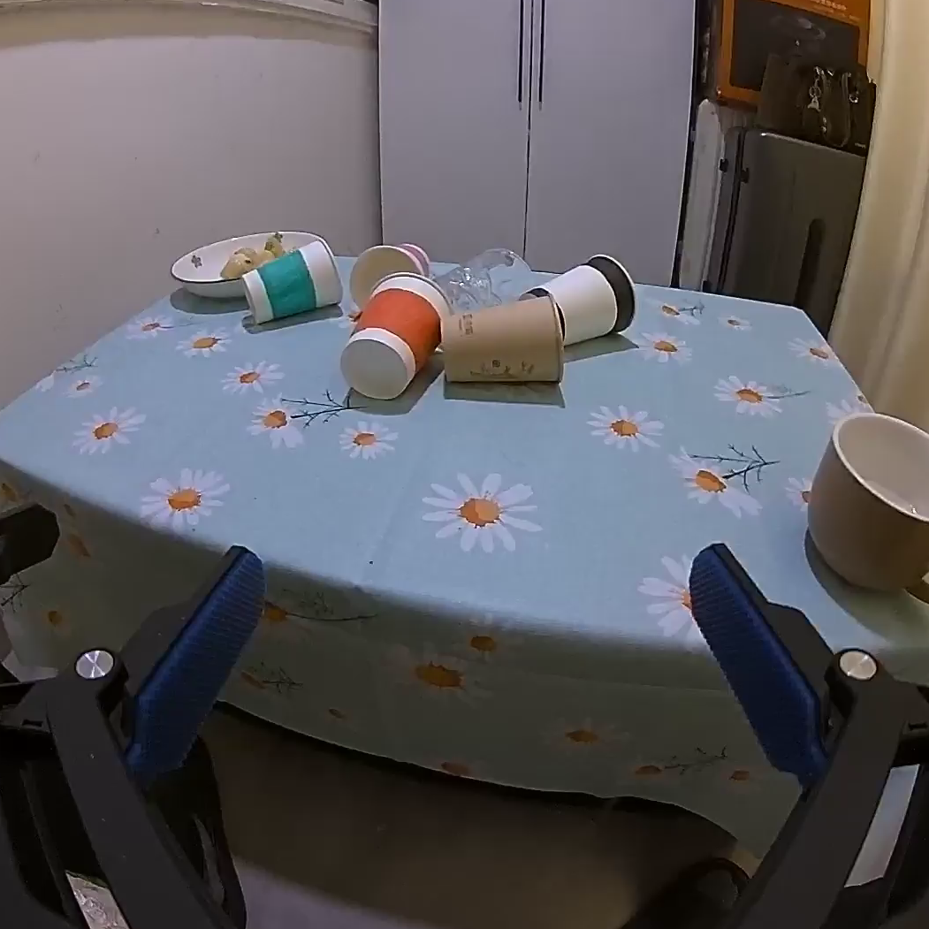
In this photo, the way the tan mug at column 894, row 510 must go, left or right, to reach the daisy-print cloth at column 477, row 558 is left.
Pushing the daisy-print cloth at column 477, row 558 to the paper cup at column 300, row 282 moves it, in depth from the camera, farther
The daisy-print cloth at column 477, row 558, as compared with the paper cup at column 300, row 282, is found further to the right in the image.
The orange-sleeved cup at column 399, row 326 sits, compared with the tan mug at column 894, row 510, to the left in the photo.
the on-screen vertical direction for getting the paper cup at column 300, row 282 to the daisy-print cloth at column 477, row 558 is down
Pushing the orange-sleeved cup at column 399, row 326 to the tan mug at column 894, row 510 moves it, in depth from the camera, closer
